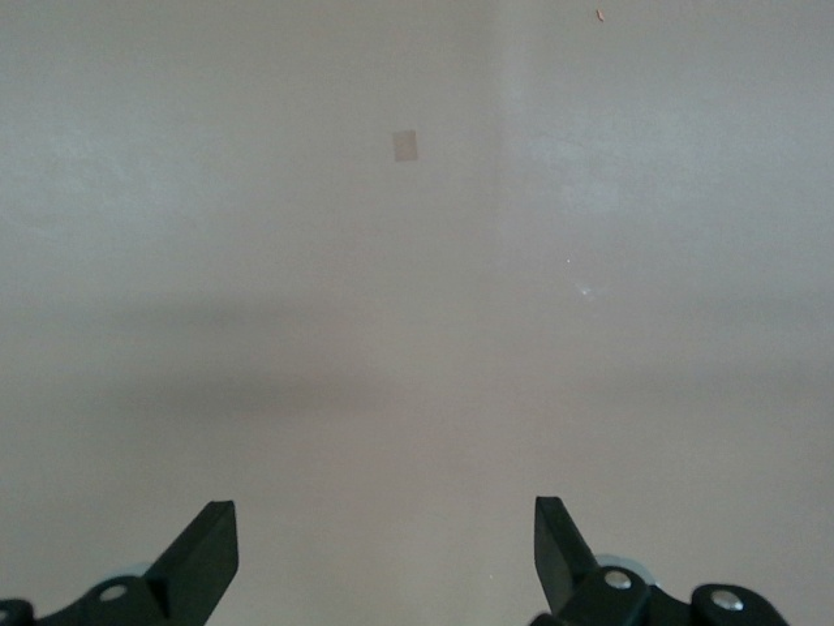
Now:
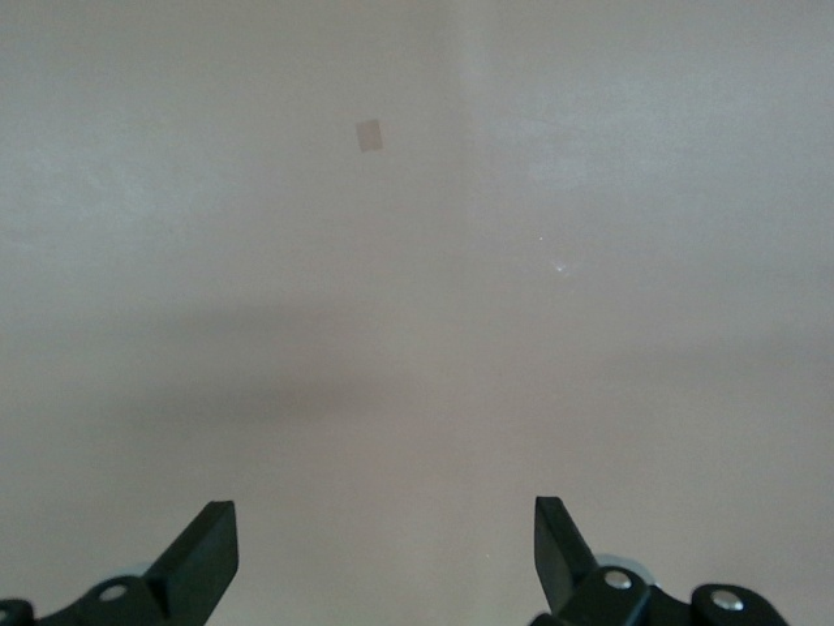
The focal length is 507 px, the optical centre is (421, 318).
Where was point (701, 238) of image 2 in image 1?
[725, 271]
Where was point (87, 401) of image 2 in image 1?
[93, 394]
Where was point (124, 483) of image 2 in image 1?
[124, 481]
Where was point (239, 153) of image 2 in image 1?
[271, 153]
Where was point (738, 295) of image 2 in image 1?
[756, 330]
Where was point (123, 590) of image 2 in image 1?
on the gripper
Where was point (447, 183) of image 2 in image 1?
[479, 199]
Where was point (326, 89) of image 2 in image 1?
[365, 96]
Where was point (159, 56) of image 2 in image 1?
[198, 50]
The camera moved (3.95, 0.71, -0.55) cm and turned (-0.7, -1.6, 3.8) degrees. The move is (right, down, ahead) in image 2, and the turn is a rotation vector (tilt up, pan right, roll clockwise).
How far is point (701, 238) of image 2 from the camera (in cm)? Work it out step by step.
In image 1: (725, 271)
Lens distortion: small
Without the rotation = (725, 271) rotated by (0.7, 1.6, -3.8) degrees = (741, 243)
Disparity in x = 741 - 701 = 40 px
Pixels from centre = 741 - 421 = 320 px
Depth = (focal length * move right - pixels from centre * move ahead) / disparity = (507 * 3.95 - 320 * (-0.55)) / 40 = (2002.65 - (-176)) / 40 = 2178.65 / 40 = 54.5 cm
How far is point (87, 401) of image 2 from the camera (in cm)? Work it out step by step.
In image 1: (93, 394)
Lens distortion: small
Without the rotation = (93, 394) rotated by (0.7, 1.6, -3.8) degrees = (119, 407)
Disparity in x = 119 - 87 = 32 px
Pixels from centre = 119 - 421 = -302 px
Depth = (focal length * move right - pixels from centre * move ahead) / disparity = (507 * 3.95 - (-302) * (-0.55)) / 32 = (2002.65 - 166.1) / 32 = 1836.55 / 32 = 57.4 cm
